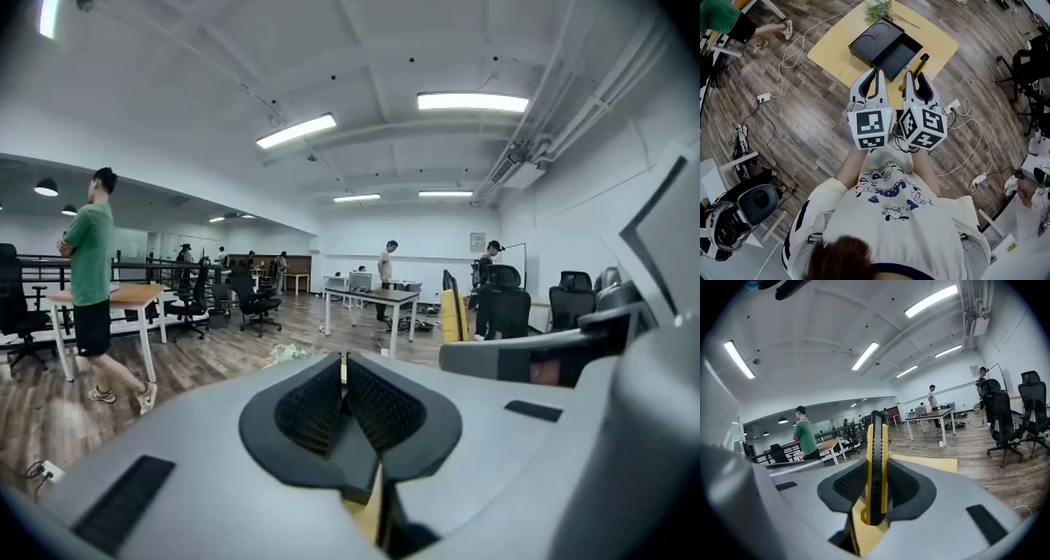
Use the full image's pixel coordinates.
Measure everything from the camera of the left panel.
[INFO] the spot at (379,234) camera range: 5.41 meters
[INFO] est. distance the spot at (370,189) to the spot at (287,128): 3.10 meters
[INFO] camera-nearest of the spot at (370,189) and the spot at (309,279): The spot at (370,189)
[INFO] the spot at (283,205) to the spot at (287,128) depth separation: 2.54 meters
[INFO] distance camera to the spot at (272,247): 6.29 meters
[INFO] camera range to the spot at (463,232): 4.59 meters
[INFO] measured distance the spot at (272,247) to the spot at (309,279): 1.92 meters
